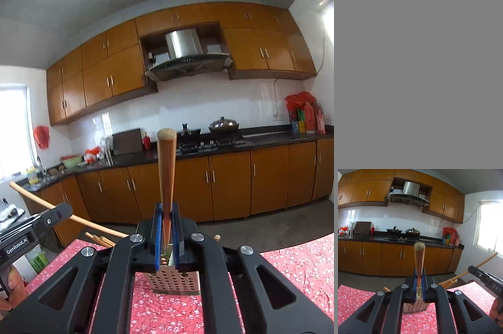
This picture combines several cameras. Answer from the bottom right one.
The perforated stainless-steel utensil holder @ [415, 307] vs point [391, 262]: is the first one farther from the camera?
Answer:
No.
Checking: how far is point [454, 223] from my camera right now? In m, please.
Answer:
2.151
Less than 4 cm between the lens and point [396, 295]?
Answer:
No.
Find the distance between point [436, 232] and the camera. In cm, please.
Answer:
210.7
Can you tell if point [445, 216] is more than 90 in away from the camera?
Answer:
No.
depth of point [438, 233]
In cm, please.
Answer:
213.6
